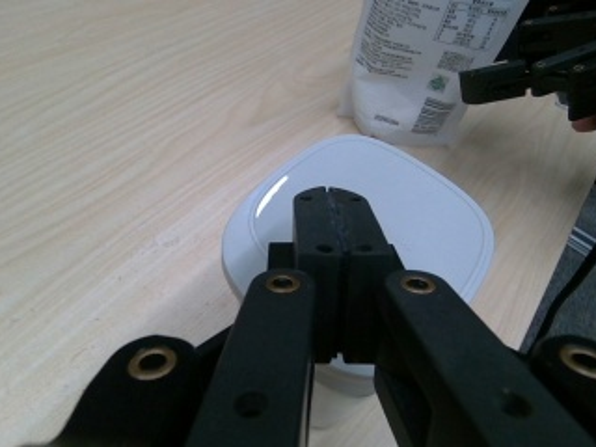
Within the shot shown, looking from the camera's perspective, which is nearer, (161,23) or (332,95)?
(332,95)

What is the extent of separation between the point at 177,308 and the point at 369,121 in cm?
20.9

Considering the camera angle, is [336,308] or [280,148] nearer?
[336,308]

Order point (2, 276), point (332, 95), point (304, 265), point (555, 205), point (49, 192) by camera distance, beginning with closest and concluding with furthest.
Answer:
1. point (304, 265)
2. point (2, 276)
3. point (49, 192)
4. point (555, 205)
5. point (332, 95)

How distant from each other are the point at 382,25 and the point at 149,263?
0.707 feet

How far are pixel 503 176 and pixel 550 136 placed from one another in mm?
94

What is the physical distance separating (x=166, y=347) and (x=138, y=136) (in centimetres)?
26.8

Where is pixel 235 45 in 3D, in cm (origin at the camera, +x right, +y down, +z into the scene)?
(-6.1, -17.5, 39.5)

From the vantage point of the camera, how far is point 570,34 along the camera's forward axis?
0.262 metres

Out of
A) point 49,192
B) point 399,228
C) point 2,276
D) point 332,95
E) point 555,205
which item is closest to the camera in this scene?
point 399,228

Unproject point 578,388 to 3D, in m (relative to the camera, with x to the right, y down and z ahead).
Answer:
(0.038, 0.023, 0.055)

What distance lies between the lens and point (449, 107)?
1.027 feet

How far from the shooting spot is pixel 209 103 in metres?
0.335

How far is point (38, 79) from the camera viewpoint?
321 mm

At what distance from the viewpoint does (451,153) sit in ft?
1.127

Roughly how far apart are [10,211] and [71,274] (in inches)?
2.48

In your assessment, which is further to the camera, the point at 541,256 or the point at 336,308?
the point at 541,256

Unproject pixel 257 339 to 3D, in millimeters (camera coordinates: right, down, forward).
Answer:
(-6, 18, 62)

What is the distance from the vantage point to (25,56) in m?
0.335

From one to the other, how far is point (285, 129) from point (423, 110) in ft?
0.358

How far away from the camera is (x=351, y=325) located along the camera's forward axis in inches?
3.38

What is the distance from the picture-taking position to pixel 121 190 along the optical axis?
0.872ft

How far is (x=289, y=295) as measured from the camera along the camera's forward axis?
7.4 centimetres
